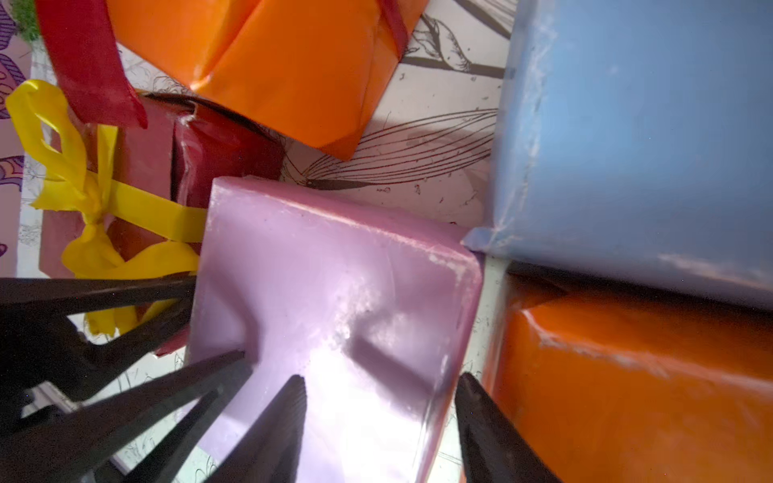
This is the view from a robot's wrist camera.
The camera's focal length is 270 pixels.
Identify whether the end effector should move up or down in the wrist image to point at the tied yellow bow at (x=89, y=226).
=> Up, in the camera frame.
how should the end effector move to reach the plain orange box at (x=627, y=376), relative to itself
(in cm)
=> The fingertips need to go 7.0 centimeters to the right, 2.1 centimeters up and 1.0 centimeters back.
Is the dark red box at (x=141, y=168) beyond where the jaws end up after a 7 centimeters advance along their pointing direction? Yes or no?
=> Yes.
Should the jaws be shifted right to match up with the dark red box at (x=141, y=168)? Yes or no?
=> No.
For the tied yellow bow at (x=89, y=226), what's the left/right correction for the gripper? (in cm)
=> 16.8 centimeters to the left or so.
From this vantage point, how far off is the tied yellow bow at (x=89, y=226)? (in cm)
=> Roughly 15.6 centimeters from the viewpoint.
Report the dark red box at (x=141, y=168)'s offset above or below the gripper's aim line in the end effector's frame. (in cm)
=> Estimate: 5.1 centimeters up.
